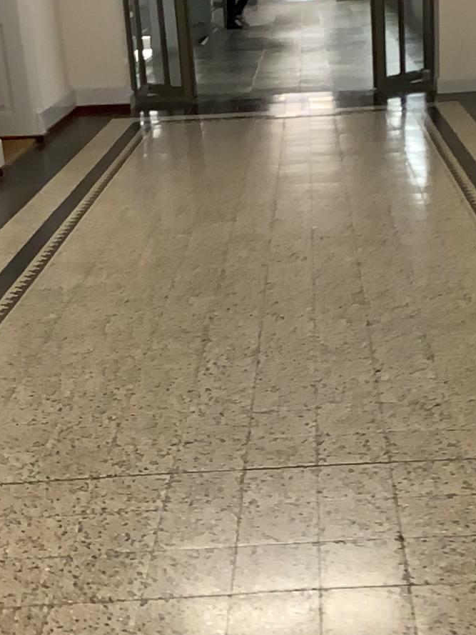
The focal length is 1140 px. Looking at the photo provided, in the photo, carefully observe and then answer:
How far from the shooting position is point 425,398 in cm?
353

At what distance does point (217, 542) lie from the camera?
9.15ft

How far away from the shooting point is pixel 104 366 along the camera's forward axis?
13.1 feet

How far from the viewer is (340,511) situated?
114 inches

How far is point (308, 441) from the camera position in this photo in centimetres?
329

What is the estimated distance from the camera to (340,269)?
4836 millimetres

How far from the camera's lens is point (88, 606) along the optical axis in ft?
8.44

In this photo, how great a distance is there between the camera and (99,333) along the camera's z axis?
169 inches
